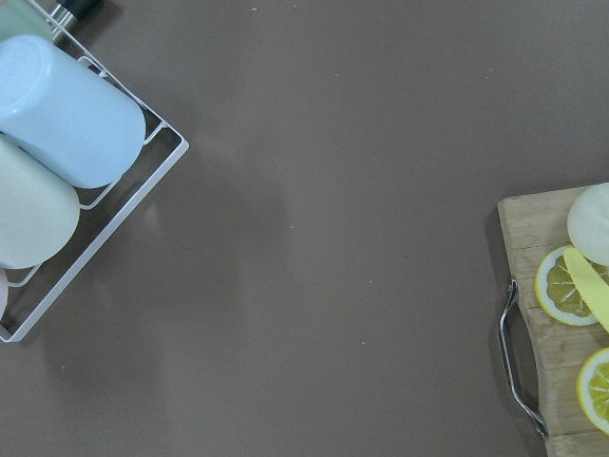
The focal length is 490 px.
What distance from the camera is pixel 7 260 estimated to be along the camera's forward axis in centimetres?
30.9

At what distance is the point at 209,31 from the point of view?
17.31 inches

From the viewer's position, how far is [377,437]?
358 mm

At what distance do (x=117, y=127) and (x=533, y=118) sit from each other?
31.5cm

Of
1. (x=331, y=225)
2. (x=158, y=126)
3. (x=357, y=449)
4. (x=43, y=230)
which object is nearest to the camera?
(x=43, y=230)

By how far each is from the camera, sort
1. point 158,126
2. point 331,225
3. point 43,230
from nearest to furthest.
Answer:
point 43,230 → point 331,225 → point 158,126

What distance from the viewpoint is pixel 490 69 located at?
410mm

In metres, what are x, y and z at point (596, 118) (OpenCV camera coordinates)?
(0.232, -0.087, 0.394)

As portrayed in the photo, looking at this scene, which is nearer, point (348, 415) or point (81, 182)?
point (81, 182)

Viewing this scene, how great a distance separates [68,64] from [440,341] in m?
0.310

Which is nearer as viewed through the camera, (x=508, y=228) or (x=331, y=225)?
(x=508, y=228)

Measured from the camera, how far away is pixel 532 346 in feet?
1.169

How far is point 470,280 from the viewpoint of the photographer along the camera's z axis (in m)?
0.374

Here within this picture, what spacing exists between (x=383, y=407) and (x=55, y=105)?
29.7cm

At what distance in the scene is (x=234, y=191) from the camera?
40.9 centimetres

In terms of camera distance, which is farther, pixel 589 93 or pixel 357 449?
pixel 589 93

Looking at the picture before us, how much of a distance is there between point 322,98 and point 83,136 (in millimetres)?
198

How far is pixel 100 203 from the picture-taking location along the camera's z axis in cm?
41.9

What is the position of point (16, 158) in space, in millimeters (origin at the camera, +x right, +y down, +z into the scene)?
(-168, -41, 284)

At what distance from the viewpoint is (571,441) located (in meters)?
0.329

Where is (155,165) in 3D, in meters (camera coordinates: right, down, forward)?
(-0.127, -0.054, 0.420)

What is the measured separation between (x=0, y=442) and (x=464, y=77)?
0.480m

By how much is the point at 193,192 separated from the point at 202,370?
5.74 inches
